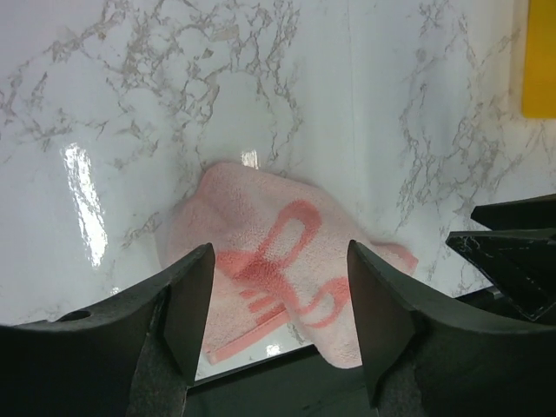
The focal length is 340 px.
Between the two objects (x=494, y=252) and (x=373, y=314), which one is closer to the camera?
(x=373, y=314)

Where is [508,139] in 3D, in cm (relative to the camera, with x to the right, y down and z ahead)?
(26.7, -8.3, 39.8)

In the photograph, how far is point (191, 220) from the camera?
27.2 cm

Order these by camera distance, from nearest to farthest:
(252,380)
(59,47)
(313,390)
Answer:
(59,47) < (252,380) < (313,390)

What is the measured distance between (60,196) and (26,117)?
0.058 metres

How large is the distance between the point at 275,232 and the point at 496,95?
310mm

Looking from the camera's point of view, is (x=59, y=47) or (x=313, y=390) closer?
(x=59, y=47)

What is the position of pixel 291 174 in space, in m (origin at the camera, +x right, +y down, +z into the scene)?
(0.008, -0.032, 0.310)

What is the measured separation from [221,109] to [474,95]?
0.909 feet

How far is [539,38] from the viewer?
0.365 m

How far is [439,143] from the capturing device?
0.363 meters

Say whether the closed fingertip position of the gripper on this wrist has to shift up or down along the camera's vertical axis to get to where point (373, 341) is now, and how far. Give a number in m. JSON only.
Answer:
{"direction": "down", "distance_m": 0.023}

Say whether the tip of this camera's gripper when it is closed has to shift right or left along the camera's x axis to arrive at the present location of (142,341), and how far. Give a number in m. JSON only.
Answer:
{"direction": "left", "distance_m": 0.029}

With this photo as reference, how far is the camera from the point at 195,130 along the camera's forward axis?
0.273 meters

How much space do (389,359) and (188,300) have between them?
6.2 centimetres

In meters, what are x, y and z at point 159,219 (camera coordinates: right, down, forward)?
(-0.101, 0.008, 0.277)

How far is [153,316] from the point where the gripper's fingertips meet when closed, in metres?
0.075

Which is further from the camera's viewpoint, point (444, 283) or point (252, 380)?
point (444, 283)

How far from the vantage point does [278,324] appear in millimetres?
335

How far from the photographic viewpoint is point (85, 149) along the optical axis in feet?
0.816

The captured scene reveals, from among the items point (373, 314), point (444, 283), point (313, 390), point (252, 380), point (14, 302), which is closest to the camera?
point (373, 314)

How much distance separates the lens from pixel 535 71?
373 mm

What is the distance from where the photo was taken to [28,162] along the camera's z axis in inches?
9.36

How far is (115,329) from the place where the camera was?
2.49 inches

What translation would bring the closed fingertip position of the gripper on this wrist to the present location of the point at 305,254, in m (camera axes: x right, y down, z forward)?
(0.019, 0.016, 0.118)

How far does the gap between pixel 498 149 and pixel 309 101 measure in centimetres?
24.9

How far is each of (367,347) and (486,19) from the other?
389 millimetres
